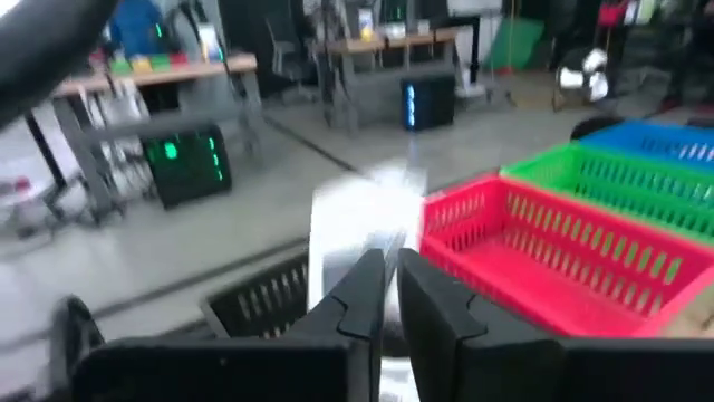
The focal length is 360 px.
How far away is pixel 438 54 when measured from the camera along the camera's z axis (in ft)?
12.83

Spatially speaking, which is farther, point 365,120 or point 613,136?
point 365,120

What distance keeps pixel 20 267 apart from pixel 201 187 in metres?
1.08

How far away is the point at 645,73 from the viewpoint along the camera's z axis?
11.592 ft

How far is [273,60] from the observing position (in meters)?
4.58

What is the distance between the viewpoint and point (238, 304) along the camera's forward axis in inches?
8.05

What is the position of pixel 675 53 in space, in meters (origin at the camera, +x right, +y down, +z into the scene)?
(2.869, -1.369, 3.247)

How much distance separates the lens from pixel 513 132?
11.016 ft

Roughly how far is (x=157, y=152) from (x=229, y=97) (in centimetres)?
81.8

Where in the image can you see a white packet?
[355, 229]

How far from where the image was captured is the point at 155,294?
168.4cm

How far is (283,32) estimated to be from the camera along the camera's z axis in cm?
453.3

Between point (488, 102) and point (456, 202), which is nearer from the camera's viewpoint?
point (456, 202)

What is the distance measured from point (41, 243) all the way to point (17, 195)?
2.030 ft

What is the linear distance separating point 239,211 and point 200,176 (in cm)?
47.5

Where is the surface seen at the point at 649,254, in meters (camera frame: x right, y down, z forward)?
(0.173, 0.030, 0.212)

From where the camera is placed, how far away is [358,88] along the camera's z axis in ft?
12.05

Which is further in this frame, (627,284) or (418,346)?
(627,284)
